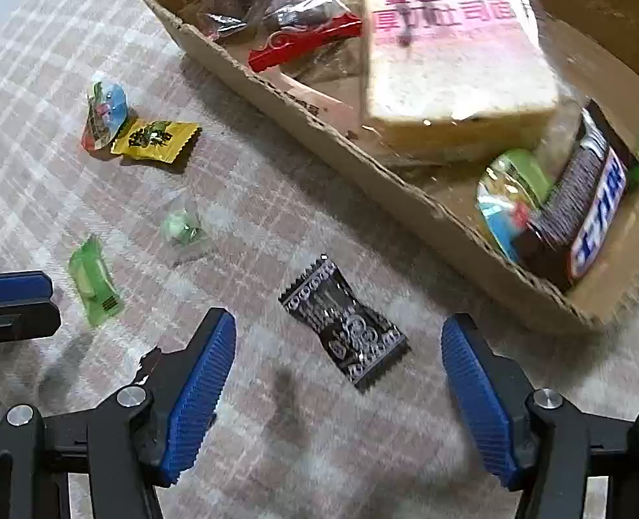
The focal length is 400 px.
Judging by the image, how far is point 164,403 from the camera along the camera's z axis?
0.08m

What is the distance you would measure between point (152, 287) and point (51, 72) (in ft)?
0.70

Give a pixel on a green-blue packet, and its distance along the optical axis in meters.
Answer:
[512, 188], 0.133 meters

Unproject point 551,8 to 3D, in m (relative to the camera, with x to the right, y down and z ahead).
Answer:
(0.131, -0.138, 0.165)

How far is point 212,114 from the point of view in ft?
0.66

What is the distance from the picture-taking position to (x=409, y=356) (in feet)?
0.52

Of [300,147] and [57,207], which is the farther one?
[57,207]

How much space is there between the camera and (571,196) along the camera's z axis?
127 mm

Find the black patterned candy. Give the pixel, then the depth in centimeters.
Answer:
[342, 322], 15.7 centimeters

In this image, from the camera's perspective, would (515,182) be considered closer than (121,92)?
Yes

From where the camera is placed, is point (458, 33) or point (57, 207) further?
point (57, 207)

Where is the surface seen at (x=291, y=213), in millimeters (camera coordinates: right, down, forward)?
(-13, -21, 180)

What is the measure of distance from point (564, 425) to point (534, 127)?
0.378 feet

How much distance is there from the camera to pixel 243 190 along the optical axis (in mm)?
187

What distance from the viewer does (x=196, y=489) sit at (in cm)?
15.9

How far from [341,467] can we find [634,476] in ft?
0.39

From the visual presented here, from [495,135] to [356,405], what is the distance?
12.1 cm

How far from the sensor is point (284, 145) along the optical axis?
7.41 inches

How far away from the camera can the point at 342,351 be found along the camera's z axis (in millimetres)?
156
